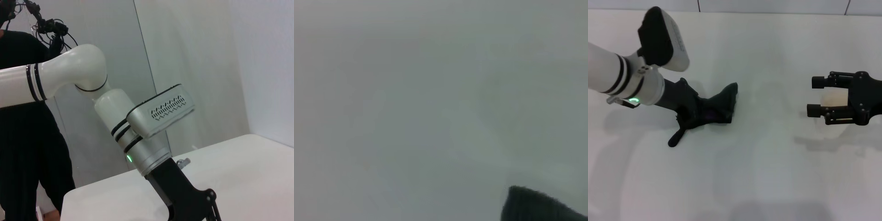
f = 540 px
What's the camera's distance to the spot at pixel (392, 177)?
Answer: 27.1 centimeters
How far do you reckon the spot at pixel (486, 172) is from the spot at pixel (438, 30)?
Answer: 10.5 centimeters
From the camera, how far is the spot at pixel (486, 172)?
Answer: 26.3 centimeters
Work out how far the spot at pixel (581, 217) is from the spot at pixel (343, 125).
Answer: 14.0 centimeters
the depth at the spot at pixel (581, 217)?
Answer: 22.0 centimeters
